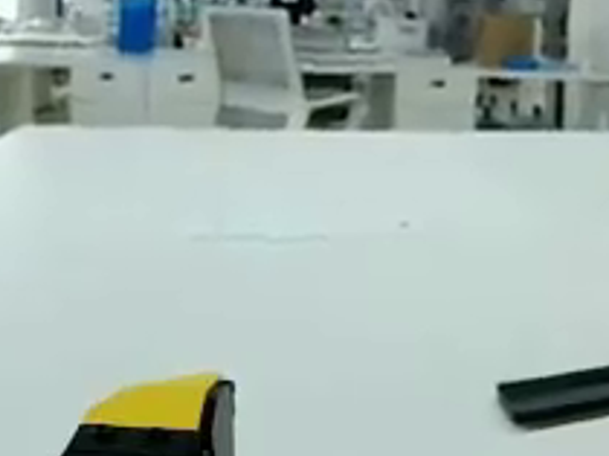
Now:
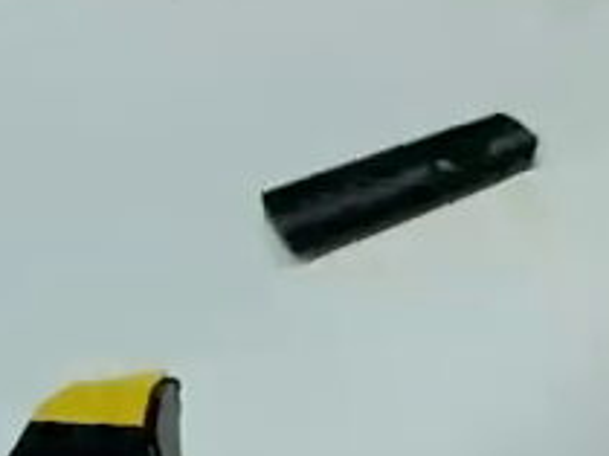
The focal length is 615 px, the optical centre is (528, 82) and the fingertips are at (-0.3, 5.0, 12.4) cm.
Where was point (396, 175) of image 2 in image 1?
[607, 383]
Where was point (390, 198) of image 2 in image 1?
[599, 399]
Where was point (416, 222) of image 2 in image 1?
out of view
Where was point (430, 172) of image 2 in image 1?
out of view
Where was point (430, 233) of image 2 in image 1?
out of view
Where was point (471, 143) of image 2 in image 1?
out of view
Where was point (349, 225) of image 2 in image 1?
[566, 412]
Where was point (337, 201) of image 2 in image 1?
[556, 398]
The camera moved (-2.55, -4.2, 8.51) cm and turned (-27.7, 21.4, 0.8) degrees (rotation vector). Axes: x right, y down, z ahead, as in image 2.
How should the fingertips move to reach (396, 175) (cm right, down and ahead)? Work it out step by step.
In image 1: (607, 383)
Lens distortion: too large to triangulate
Depth ≈ 29.6 cm
Right of the camera ≈ -6.5 cm
Down from the camera ≈ 4.6 cm
From the fingertips = (right, down, depth) − fingertips = (-6.5, 4.6, 29.6) − (-0.3, 5.0, 12.4) = (-6.2, -0.4, 17.2) cm
Would the fingertips close on that exact spot? no
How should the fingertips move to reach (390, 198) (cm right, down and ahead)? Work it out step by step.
In image 1: (599, 399)
Lens distortion: too large to triangulate
Depth ≈ 28.3 cm
Right of the camera ≈ -6.6 cm
Down from the camera ≈ 5.5 cm
From the fingertips = (right, down, depth) − fingertips = (-6.6, 5.5, 28.3) − (-0.3, 5.0, 12.4) = (-6.3, 0.5, 15.9) cm
Would the fingertips close on that exact spot? no
